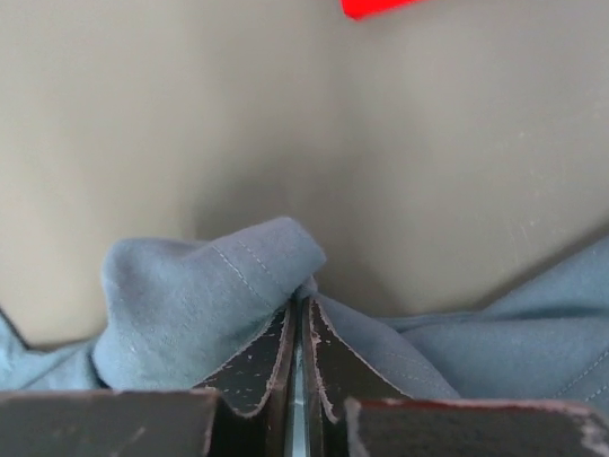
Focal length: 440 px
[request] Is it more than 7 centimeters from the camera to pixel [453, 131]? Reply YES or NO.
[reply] YES
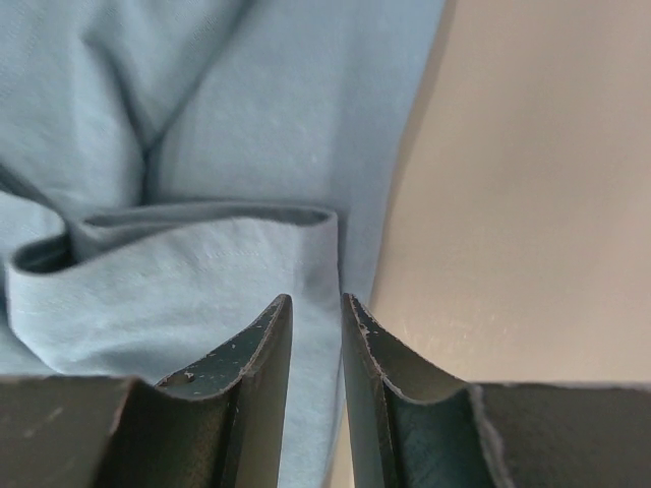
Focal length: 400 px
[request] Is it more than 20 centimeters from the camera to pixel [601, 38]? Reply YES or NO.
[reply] NO
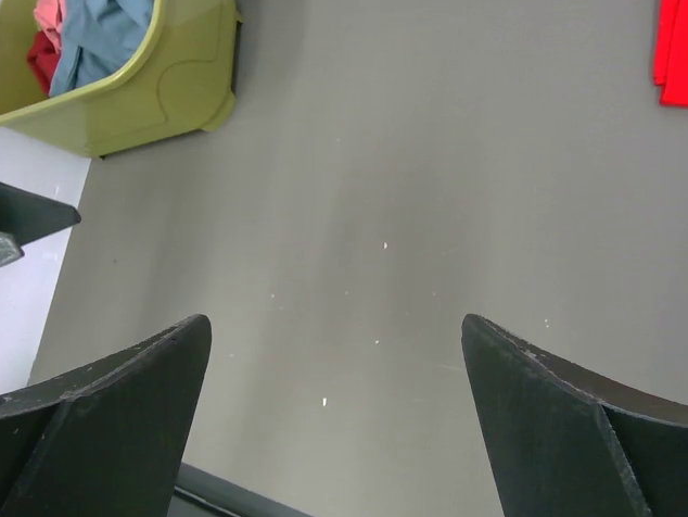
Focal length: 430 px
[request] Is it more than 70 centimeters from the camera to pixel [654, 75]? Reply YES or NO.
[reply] NO
